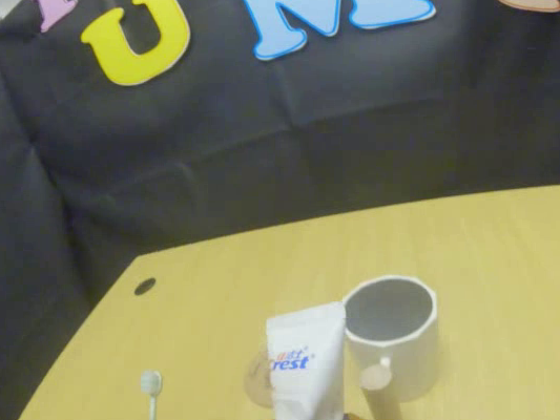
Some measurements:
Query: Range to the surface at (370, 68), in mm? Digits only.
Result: 576
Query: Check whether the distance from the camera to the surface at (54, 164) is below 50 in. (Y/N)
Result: Y
